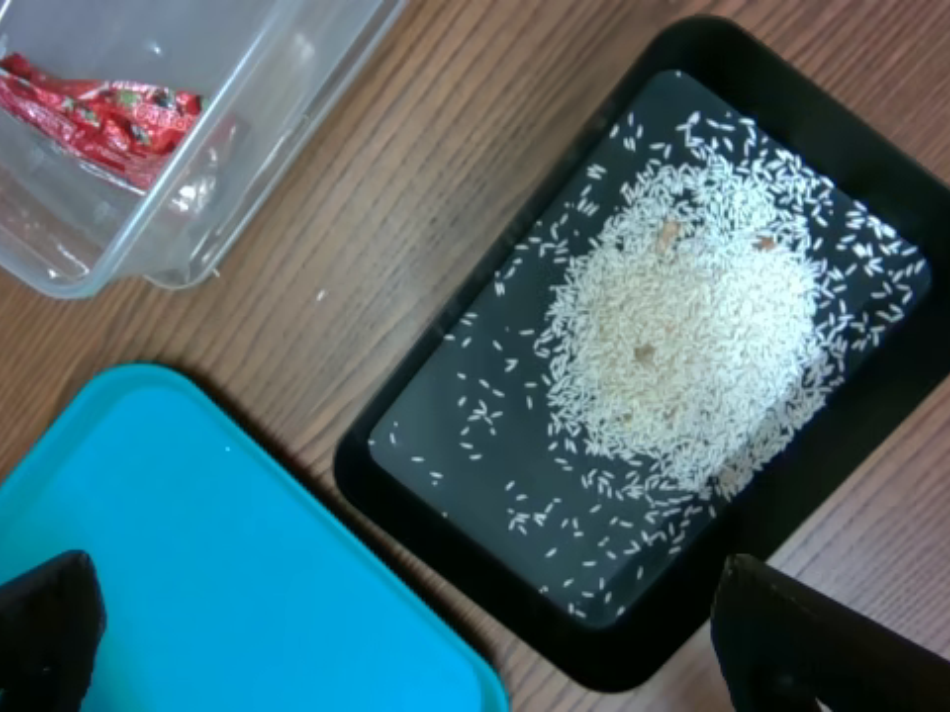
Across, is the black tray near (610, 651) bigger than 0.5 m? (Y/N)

N

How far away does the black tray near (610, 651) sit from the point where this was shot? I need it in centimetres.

The depth of the black tray near (610, 651) is 33.5 cm.

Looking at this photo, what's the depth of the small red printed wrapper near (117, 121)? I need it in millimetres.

From the viewpoint of this photo, the small red printed wrapper near (117, 121) is 319 mm away.

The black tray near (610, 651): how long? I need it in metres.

A ruler laid along the black tray near (610, 651) would read about 0.286 m.

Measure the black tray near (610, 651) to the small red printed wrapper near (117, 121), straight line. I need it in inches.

The black tray near (610, 651) and the small red printed wrapper near (117, 121) sit about 14.6 in from each other.

